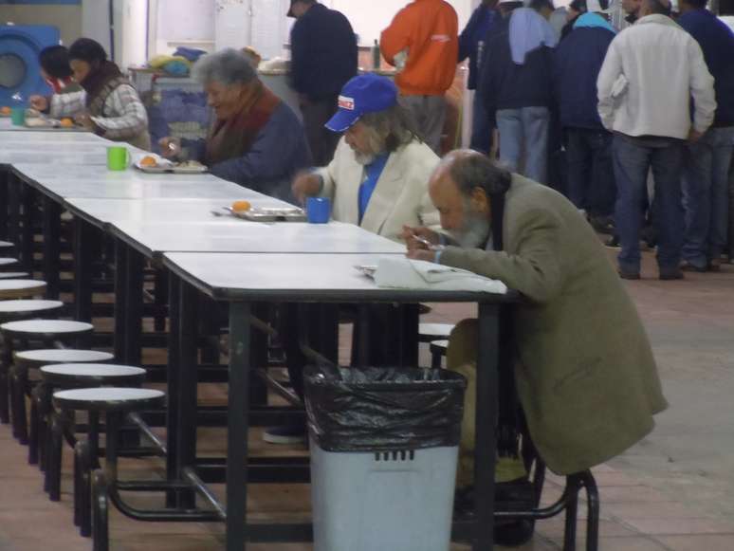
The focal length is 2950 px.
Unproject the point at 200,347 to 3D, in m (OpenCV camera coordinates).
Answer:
(-0.68, 0.29, 11.98)

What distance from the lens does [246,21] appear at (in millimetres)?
32833

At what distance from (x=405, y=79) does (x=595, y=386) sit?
14.0 meters

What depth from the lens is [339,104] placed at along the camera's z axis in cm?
1013

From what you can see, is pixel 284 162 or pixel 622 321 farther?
pixel 284 162

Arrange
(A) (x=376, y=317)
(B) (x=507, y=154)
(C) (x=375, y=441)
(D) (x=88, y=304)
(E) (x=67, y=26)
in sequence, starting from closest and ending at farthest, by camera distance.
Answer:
(C) (x=375, y=441)
(A) (x=376, y=317)
(D) (x=88, y=304)
(B) (x=507, y=154)
(E) (x=67, y=26)

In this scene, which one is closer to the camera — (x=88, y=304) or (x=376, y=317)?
(x=376, y=317)

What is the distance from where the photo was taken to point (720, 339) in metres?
14.3

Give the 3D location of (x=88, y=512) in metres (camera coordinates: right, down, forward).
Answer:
(-0.78, 0.66, 8.28)

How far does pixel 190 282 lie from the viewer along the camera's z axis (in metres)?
7.21

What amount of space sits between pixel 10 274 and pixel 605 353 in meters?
4.51

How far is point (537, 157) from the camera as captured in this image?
20.9 metres

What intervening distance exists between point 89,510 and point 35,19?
17373 millimetres

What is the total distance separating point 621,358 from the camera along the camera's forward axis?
7.59 m

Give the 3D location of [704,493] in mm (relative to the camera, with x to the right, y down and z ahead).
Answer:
(1063, 688, 9310)

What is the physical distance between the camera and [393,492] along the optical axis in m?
6.86

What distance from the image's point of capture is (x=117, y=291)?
10.0 m

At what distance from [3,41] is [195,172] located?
37.9ft

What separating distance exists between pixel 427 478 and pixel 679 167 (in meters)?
10.6

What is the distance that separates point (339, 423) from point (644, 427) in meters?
1.12

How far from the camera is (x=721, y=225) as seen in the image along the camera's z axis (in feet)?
60.8

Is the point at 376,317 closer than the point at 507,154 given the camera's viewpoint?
Yes

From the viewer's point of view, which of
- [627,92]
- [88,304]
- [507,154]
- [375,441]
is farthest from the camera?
[507,154]
